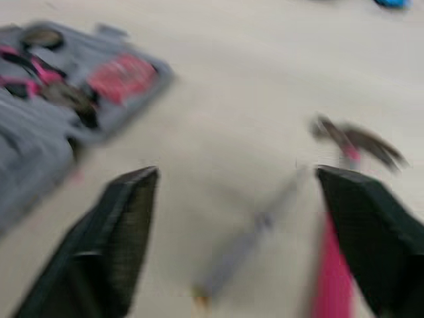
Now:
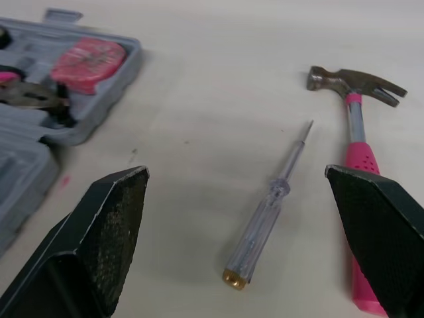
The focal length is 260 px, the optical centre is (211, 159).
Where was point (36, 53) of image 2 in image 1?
[81, 60]
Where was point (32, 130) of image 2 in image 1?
[60, 126]
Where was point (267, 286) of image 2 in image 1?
[229, 309]
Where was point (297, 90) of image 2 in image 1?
[302, 134]
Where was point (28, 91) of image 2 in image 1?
[65, 92]
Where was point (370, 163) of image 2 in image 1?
hidden
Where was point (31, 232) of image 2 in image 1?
[37, 214]
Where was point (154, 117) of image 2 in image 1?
[167, 135]
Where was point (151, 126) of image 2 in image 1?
[162, 142]
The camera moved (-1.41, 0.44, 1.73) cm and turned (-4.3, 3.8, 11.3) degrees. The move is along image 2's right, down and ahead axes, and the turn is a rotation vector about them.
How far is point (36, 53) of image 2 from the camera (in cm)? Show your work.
In image 1: (81, 60)
Lens distortion: small
Without the rotation = (81, 60) rotated by (4.3, -3.8, -11.3) degrees = (34, 64)
Parallax in y = 64 - 53 = 11 px
Pixels from centre = 64 - 159 = -95 px
Depth = (focal length * move down - pixels from centre * move ahead) / parallax = (260 * 0.44 - (-95) * 1.73) / 11 = (114.4 - (-164.35)) / 11 = 278.75 / 11 = 25.3 cm
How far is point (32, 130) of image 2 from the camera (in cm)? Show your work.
In image 1: (60, 126)
Lens distortion: small
Without the rotation = (60, 126) rotated by (4.3, -3.8, -11.3) degrees = (29, 138)
Parallax in y = 138 - 130 = 8 px, too small to triangulate
Depth: about 18.2 cm
